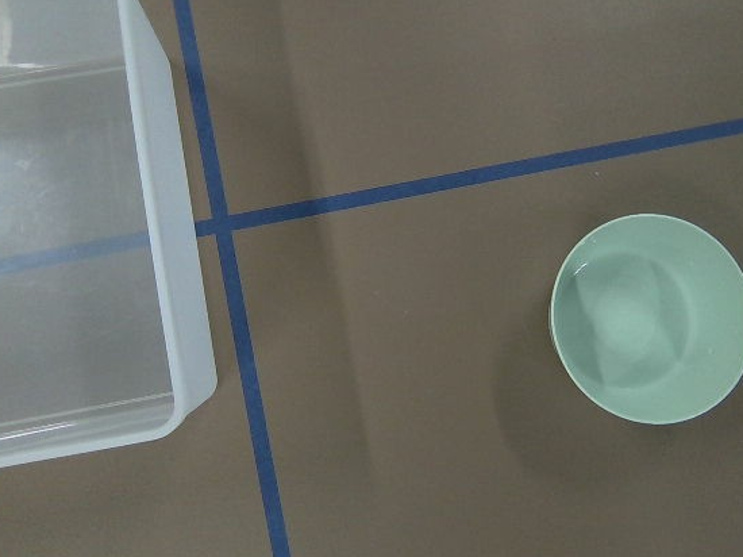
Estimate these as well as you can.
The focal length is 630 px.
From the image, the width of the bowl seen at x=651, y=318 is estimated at 11 centimeters.
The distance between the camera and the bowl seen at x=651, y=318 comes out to 40 centimeters.
